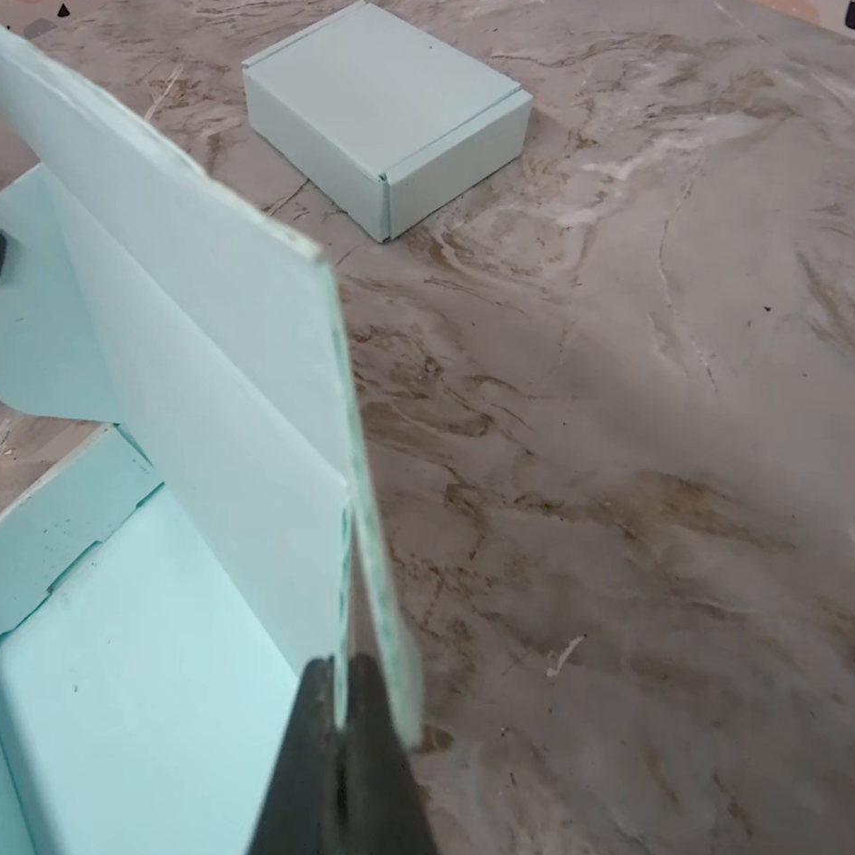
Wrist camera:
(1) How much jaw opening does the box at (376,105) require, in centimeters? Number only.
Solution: 11.0
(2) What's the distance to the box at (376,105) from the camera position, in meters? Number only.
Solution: 0.348
